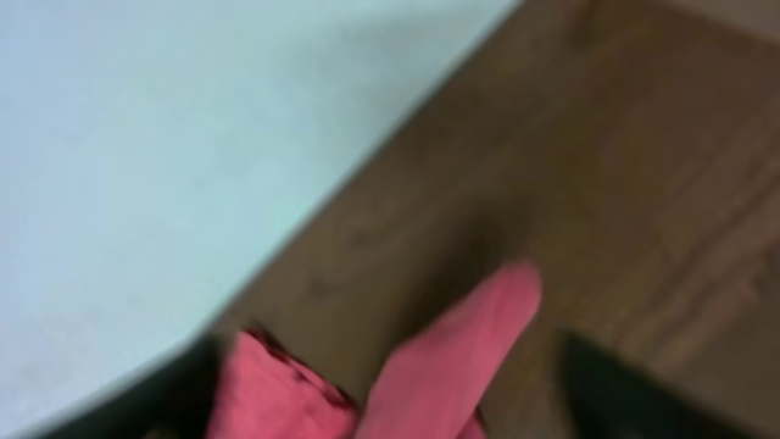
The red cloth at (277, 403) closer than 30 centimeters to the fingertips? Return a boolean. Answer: false
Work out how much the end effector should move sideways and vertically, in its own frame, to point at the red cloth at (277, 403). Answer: left by 12.2 centimeters; down by 29.4 centimeters
